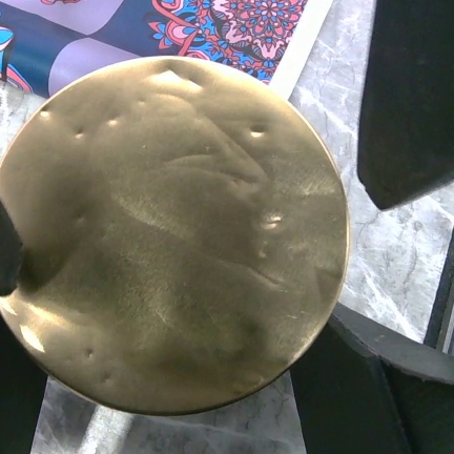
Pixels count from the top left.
Q1. Give your best guess for how wide the round gold disc is. Give it in inches.
A1. 2.8

